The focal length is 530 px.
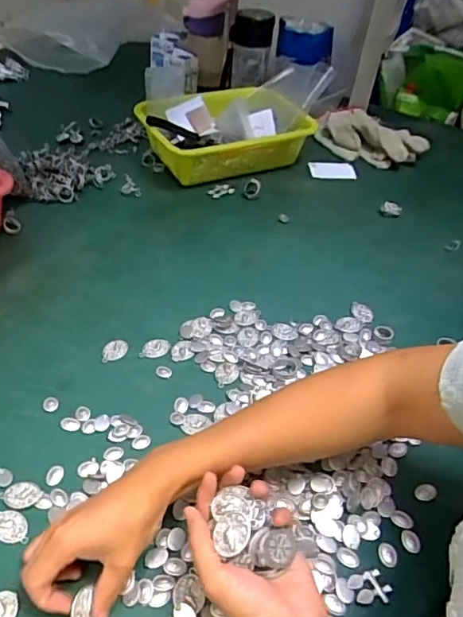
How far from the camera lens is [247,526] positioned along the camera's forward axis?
35.9 cm

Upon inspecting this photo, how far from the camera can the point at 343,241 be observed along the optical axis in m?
0.790

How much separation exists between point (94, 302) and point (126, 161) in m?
0.341

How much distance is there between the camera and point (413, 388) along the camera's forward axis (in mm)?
394

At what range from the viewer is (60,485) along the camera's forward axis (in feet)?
1.470

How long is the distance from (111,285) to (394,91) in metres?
1.530

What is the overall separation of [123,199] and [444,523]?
0.609m

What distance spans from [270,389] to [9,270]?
0.371 m

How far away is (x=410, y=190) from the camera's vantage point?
89.2 cm

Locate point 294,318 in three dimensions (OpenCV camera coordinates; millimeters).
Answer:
(74, 14, 635)

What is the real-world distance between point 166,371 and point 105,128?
23.80 inches

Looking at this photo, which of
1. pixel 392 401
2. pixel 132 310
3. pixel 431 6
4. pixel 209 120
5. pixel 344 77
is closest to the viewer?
pixel 392 401

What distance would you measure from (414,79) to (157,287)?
1513 mm

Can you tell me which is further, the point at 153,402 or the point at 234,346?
the point at 234,346

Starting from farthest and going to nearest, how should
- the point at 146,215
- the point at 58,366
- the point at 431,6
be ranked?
the point at 431,6, the point at 146,215, the point at 58,366

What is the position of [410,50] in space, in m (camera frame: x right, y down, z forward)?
(0.580, -0.839, 1.845)

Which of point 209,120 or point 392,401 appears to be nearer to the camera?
point 392,401

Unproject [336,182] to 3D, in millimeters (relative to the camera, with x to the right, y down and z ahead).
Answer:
(173, -208, 914)

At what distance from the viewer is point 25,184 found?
2.612 feet

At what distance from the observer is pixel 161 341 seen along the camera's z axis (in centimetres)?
58.9

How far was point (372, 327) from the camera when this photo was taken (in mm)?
640

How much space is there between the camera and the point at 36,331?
0.582 metres

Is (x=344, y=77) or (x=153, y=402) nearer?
(x=153, y=402)
